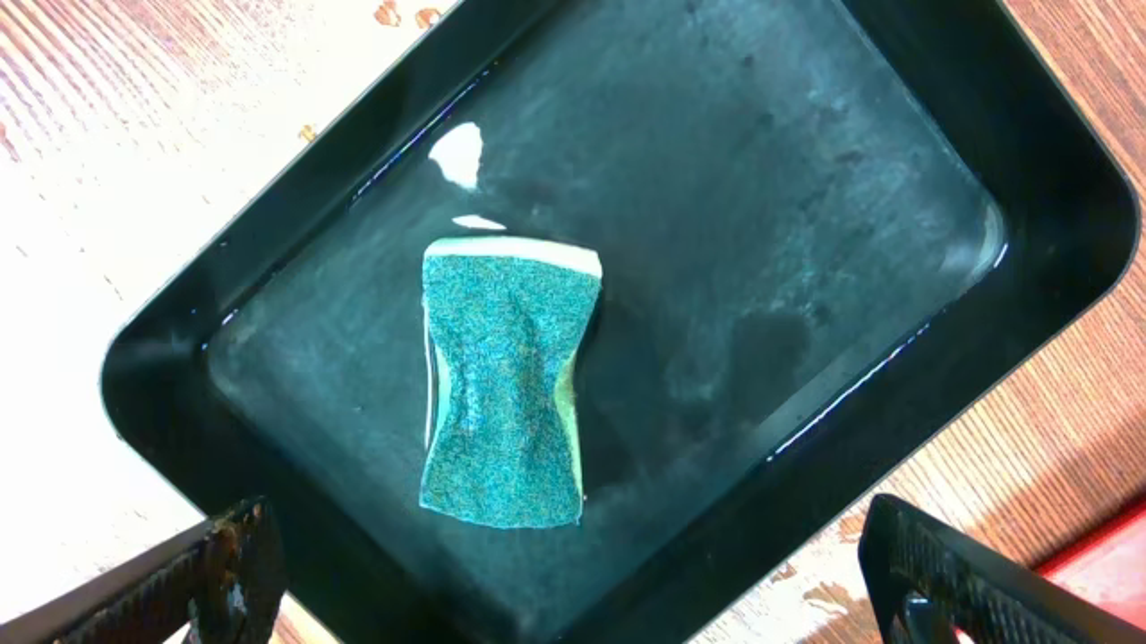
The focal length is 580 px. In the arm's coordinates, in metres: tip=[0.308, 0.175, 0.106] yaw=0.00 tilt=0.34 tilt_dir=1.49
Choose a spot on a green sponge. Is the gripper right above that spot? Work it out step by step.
Green sponge: pixel (505, 392)
Spot straight below the gripper: (564, 405)
Error right in the image ≈ -0.017 m
Error up in the image ≈ 0.004 m
Image right, in the arm's axes = (cos(yaw), sin(yaw)) = (cos(0.00), sin(0.00)) = (1.000, 0.000)
Image up, in the arm's axes = (-sin(yaw), cos(yaw)) = (0.000, 1.000)
Move = error right × image right + error up × image up = -0.017 × (1.000, 0.000) + 0.004 × (0.000, 1.000) = (-0.017, 0.004) m
Goal = tip + move = (0.308, 0.175) + (-0.017, 0.004) = (0.291, 0.179) m
Length of the move = √((-0.017)² + 0.004²) = 0.017 m
Lined up (within 0.02 m)? 0.017 < 0.02, so yes
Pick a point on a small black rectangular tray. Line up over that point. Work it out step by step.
Small black rectangular tray: pixel (1003, 199)
Spot straight below the gripper: (564, 405)
Error right in the image ≈ 0.156 m
Error up in the image ≈ 0.066 m
Image right, in the arm's axes = (cos(yaw), sin(yaw)) = (cos(0.00), sin(0.00)) = (1.000, 0.000)
Image up, in the arm's axes = (-sin(yaw), cos(yaw)) = (0.000, 1.000)
Move = error right × image right + error up × image up = 0.156 × (1.000, 0.000) + 0.066 × (0.000, 1.000) = (0.156, 0.066) m
Goal = tip + move = (0.308, 0.175) + (0.156, 0.066) = (0.464, 0.241) m
Length of the move = √(0.156² + 0.066²) = 0.169 m
Lined up before moving (within 0.02 m)? 0.169 ≥ 0.02, so no
